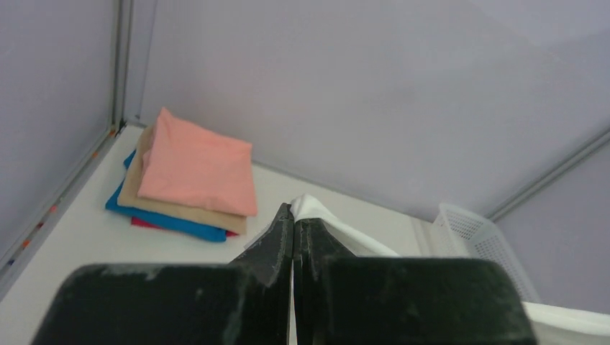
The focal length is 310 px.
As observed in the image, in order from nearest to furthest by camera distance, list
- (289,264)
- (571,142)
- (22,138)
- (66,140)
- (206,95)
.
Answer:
(289,264) → (22,138) → (66,140) → (206,95) → (571,142)

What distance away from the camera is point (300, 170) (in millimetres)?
934

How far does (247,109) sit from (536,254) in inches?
36.91

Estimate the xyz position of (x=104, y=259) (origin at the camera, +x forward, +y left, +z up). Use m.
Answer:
(0.547, 0.356, -0.153)

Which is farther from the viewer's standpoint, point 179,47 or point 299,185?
point 299,185

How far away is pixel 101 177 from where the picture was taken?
2.144ft

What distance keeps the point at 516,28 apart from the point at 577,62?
19.1 cm

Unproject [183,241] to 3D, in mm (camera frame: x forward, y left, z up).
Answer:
(635, 249, -141)

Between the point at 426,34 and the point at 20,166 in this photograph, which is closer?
the point at 20,166

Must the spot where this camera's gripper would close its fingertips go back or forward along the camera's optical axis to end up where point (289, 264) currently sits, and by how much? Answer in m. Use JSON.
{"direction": "back", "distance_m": 0.071}

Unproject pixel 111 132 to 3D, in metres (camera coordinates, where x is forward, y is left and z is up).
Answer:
(0.772, 0.486, 0.102)

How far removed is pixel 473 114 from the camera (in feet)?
2.635

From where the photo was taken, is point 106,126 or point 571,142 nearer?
point 106,126

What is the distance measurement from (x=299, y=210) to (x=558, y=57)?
33.89 inches

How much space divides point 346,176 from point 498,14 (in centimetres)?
54.1

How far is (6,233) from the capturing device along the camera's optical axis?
0.509m

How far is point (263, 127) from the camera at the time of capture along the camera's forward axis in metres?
0.833

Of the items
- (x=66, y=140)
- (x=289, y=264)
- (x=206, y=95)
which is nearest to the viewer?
(x=289, y=264)

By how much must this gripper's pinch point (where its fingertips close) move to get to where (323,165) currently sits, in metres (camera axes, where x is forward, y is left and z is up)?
(0.775, -0.058, 0.041)

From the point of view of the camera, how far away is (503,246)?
3.236ft

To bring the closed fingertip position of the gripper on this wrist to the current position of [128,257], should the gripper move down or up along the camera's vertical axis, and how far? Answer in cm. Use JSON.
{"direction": "down", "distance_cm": 13.7}

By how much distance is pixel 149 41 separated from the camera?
67.9 centimetres

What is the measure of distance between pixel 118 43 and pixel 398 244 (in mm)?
874

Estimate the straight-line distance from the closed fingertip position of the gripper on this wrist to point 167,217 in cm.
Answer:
53.4

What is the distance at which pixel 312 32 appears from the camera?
667 mm

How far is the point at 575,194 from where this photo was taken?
2.860 feet

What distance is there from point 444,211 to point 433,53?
48.8 cm
